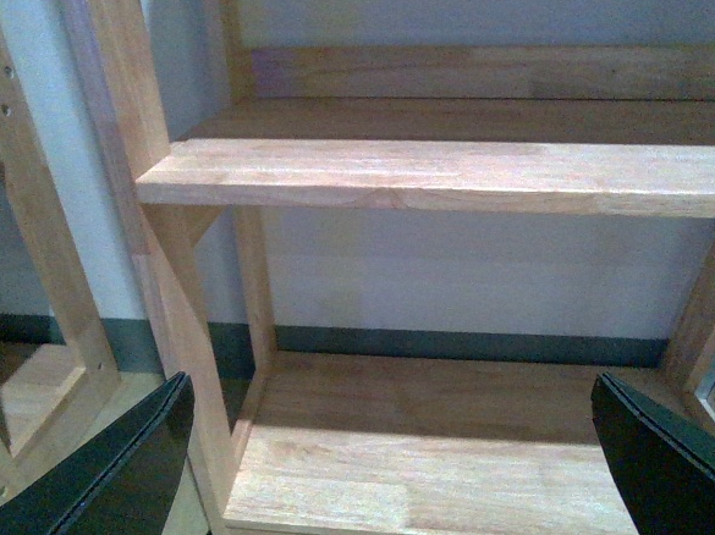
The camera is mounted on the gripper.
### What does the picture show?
An empty light wooden shelving unit stands against a pale wall with a dark strip along its base, with dark gripper fingers at the lower left and right edges.

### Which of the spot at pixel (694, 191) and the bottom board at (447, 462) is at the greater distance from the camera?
bottom board at (447, 462)

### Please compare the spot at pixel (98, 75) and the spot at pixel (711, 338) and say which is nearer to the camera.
spot at pixel (98, 75)

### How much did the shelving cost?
Can't tell from the photo.

